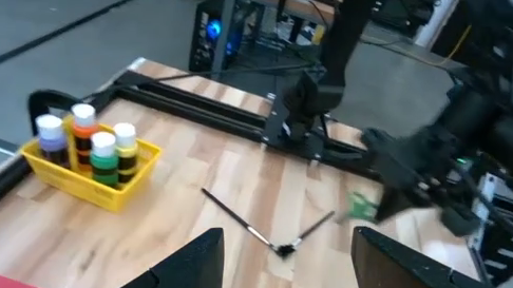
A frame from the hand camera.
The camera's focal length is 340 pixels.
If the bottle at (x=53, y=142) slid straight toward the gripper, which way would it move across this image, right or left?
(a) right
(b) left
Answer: a
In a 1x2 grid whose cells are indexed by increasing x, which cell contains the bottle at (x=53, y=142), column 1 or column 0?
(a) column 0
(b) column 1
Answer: a
